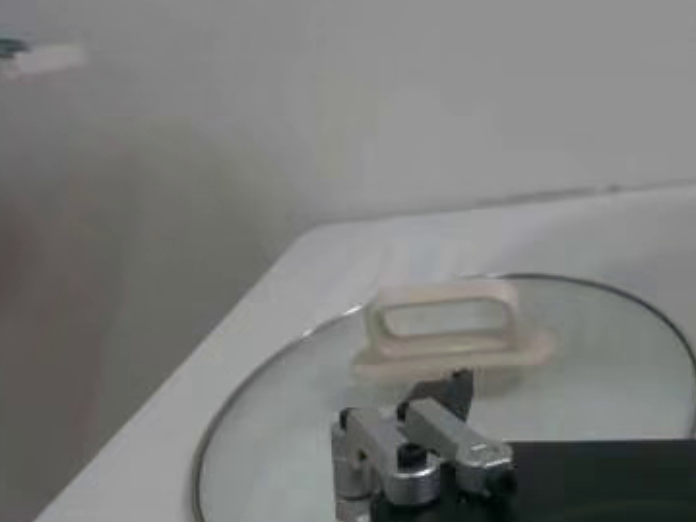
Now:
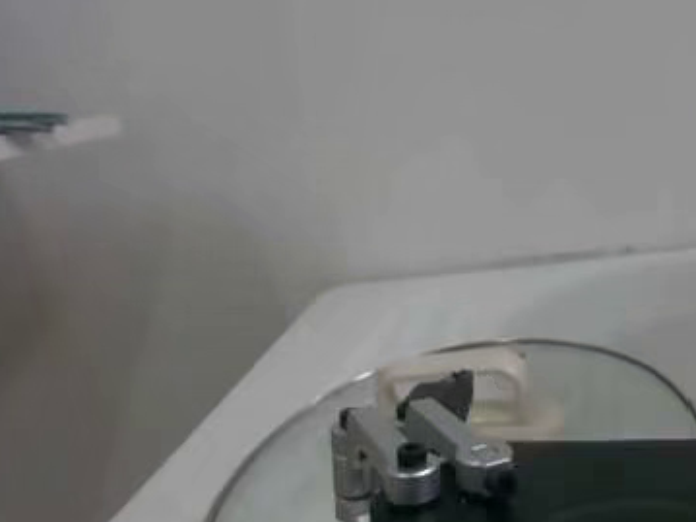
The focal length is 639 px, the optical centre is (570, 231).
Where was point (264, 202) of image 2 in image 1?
[243, 140]
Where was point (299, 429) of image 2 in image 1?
[285, 364]
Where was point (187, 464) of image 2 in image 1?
[175, 397]
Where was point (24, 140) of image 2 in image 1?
out of view
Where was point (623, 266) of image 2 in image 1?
[611, 204]
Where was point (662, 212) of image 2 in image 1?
[650, 150]
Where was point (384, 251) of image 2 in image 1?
[369, 190]
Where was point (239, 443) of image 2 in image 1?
[228, 376]
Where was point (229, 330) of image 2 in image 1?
[212, 272]
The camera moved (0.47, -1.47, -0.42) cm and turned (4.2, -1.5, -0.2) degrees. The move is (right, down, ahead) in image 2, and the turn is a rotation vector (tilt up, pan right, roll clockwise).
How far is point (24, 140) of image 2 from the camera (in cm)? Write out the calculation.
In image 1: out of view, so can't triangulate
Depth: about 43.8 cm
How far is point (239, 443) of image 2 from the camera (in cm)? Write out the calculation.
In image 1: (228, 376)
Lens distortion: small
With the camera's turn undone = (228, 376) rotated by (-4.2, 1.5, 0.2) degrees = (242, 423)
Shift in y = 423 - 443 = -20 px
Pixels from centre = 423 - 231 = 192 px
Depth = (focal length * move down - pixels from centre * move ahead) / shift = (639 * (-1.47) - 192 * (-0.42)) / (-20) = (-939.33 - (-80.64)) / (-20) = -858.69 / (-20) = 42.9 cm
